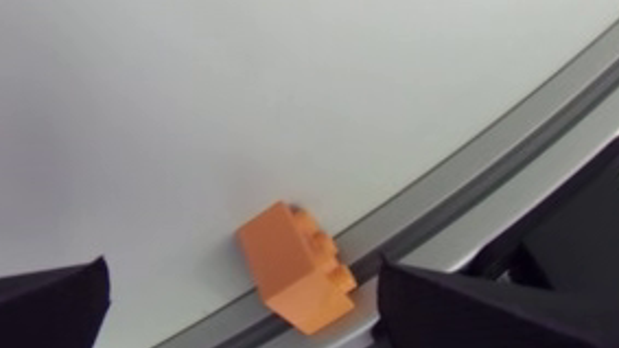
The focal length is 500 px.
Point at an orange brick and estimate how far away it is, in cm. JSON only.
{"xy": [296, 263], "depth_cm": 14.4}
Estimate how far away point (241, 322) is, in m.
0.179
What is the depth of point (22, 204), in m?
0.136
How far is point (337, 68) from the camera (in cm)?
13.8
